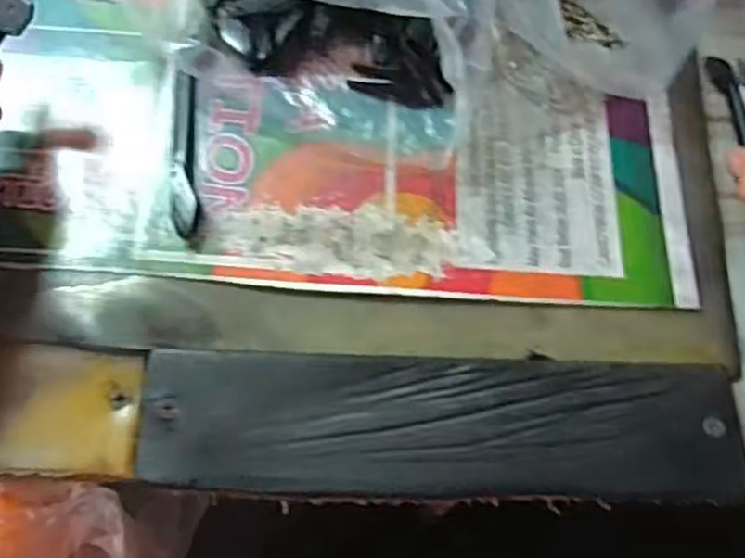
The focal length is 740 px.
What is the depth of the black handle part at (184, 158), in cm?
32.1
